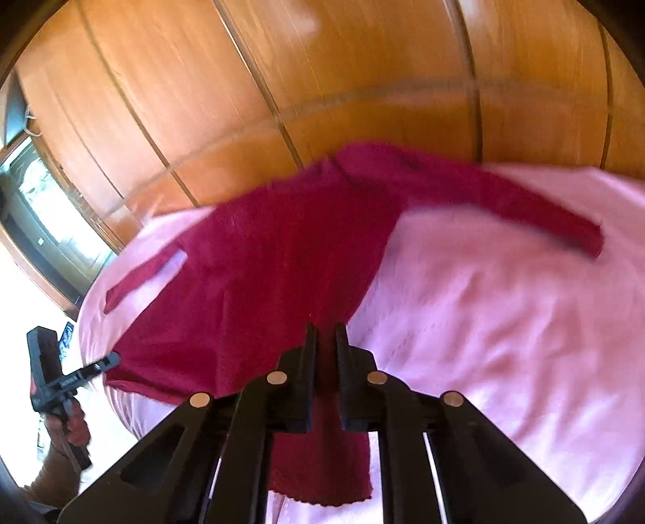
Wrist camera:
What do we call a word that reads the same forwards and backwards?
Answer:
A word that reads the same in both directions is called a palindrome.
How far do you reckon pixel column 436, row 113 is from pixel column 423, row 241, in metres? A rough figure will do. Answer in JSON.
Answer:
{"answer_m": 0.26}
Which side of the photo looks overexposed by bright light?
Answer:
The left side
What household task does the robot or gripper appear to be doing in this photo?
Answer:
Handling or folding laundry
What's the camera depth reading for pixel column 395, row 233, in metres? A rough figure will do. Answer in JSON.
Answer:
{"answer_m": 0.27}
Is it the case that the sheet located at column 504, row 323 lies farther from the camera than pixel column 423, row 241? Answer in JSON.
Answer:
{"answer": false}
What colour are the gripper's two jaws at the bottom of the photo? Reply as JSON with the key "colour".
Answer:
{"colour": "black"}
Find the distance between the sheet located at column 504, row 323 and pixel column 483, row 312. Measure in metres. A rough figure will do. Answer in JSON.
Answer:
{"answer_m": 0.02}
